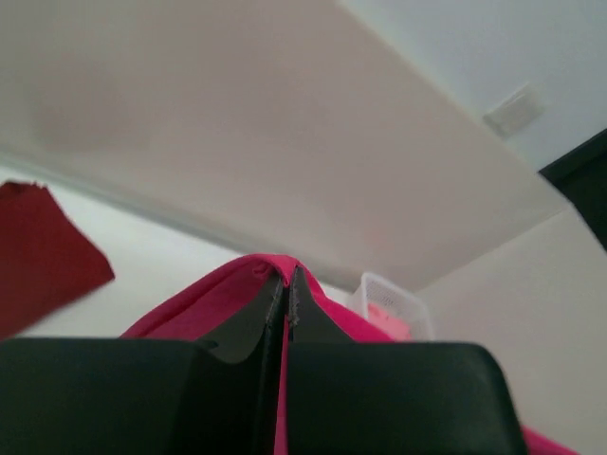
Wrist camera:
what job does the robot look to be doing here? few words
handling or folding fabric

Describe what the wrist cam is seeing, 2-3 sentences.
Two dark gripper fingers are closed on a bright pinkish-red piece of fabric. A darker red fabric item lies at the left, and a white plastic container with something pink in it sits behind the held fabric. The background is a plain pale wall, and the view is tilted and a bit blurry.

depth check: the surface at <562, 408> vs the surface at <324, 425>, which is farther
surface at <562, 408>

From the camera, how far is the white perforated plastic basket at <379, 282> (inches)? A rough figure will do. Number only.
40

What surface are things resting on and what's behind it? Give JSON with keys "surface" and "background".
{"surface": "flat white surface", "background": "plain off-white wall"}

